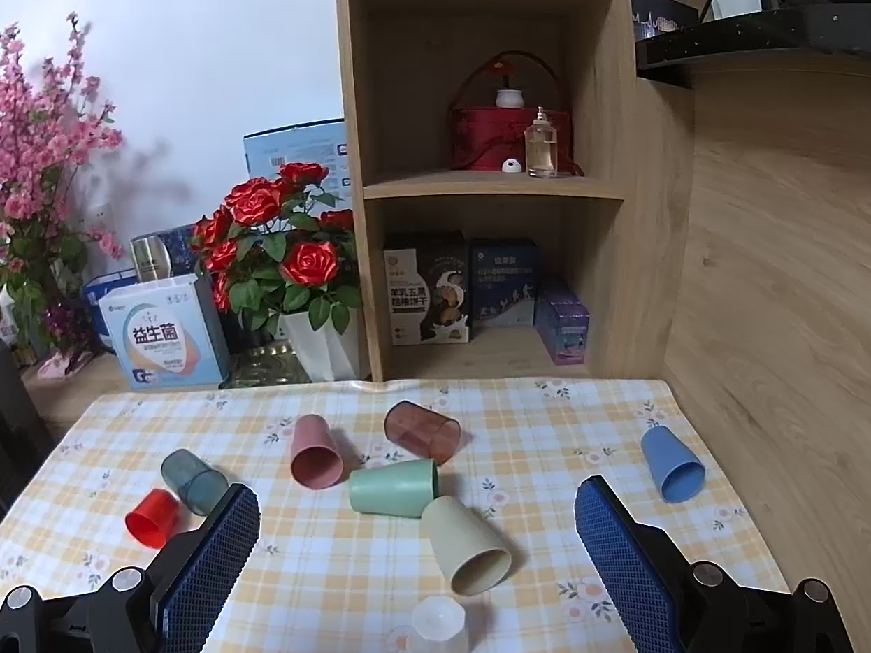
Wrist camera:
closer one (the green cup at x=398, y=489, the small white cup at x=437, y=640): small white cup
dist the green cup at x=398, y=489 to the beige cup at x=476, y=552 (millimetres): 134
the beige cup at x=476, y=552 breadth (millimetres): 66
